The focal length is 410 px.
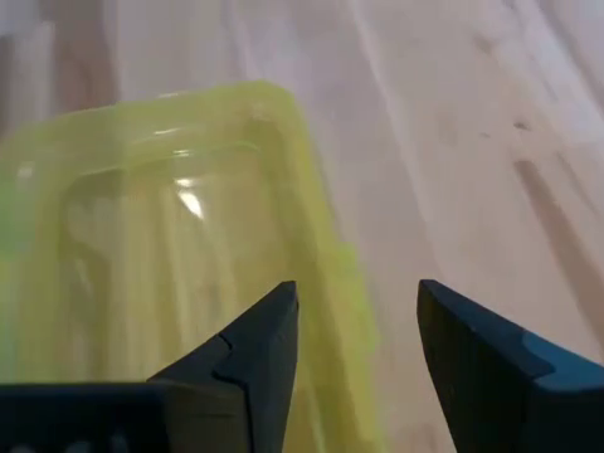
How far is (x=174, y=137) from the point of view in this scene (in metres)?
0.215

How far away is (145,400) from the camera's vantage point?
35mm

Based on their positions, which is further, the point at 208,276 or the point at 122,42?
the point at 122,42

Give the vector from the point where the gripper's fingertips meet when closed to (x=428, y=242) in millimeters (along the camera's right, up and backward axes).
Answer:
(37, 12, -60)

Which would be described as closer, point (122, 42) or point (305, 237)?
point (305, 237)

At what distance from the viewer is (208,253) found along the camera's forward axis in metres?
0.187

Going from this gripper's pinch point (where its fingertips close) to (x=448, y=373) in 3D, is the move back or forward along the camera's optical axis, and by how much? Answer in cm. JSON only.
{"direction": "back", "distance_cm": 2.4}

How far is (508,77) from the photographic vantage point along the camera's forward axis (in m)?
0.188

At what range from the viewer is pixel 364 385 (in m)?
0.153

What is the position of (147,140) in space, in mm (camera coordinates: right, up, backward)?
(-80, 45, -218)

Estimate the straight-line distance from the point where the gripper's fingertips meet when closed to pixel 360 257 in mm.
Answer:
64

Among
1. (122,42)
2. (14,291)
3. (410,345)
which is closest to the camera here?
(410,345)

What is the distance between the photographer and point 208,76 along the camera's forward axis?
0.742 feet

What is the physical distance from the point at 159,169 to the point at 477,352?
180 mm

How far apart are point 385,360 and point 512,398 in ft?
0.318

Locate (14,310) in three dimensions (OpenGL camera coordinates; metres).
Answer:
(-0.132, -0.039, -0.194)

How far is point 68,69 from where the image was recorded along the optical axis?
0.821 feet

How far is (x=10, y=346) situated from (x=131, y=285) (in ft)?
0.192

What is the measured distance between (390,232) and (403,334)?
0.043 metres

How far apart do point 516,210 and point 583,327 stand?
51 millimetres

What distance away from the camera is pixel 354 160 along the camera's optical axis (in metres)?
0.189

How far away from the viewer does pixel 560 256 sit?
15.5cm

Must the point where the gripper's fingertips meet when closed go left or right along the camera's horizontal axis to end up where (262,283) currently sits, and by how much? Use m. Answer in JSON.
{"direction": "left", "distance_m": 0.033}

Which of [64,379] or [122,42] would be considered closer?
[64,379]

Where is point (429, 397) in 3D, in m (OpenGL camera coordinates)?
(0.047, -0.063, -0.147)

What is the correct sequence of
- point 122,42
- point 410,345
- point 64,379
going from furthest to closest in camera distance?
point 122,42
point 64,379
point 410,345

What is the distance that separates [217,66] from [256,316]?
0.602 ft
